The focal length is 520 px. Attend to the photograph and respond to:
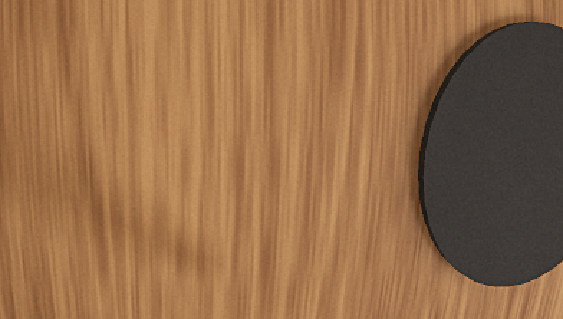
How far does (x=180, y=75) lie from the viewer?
5.90 inches

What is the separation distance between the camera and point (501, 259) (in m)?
0.187

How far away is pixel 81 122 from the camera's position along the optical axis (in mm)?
146

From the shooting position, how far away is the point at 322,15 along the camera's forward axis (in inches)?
6.14

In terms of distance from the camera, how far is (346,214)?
0.171m

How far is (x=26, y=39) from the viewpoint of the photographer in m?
0.137

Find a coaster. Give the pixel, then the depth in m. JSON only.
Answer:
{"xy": [517, 154], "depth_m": 0.178}

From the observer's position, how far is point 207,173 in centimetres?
15.8
